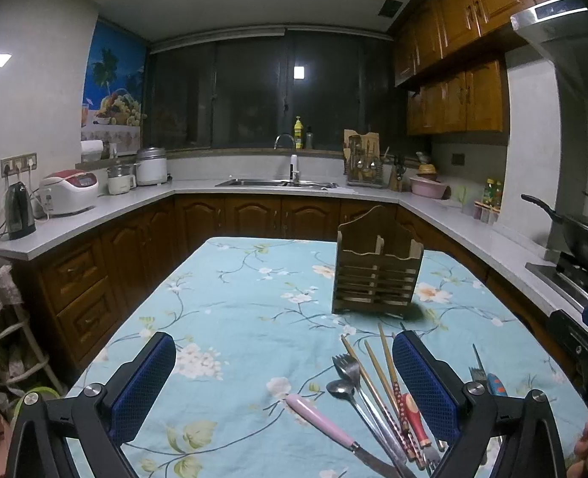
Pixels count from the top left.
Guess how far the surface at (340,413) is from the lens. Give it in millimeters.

249 millimeters

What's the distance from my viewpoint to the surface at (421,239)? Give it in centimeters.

119.2 centimeters

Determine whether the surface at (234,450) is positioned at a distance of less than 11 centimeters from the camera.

no

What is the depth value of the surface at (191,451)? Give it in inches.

7.3 inches

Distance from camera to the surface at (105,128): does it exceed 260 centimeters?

no

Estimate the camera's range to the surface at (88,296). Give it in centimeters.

81.9 centimeters

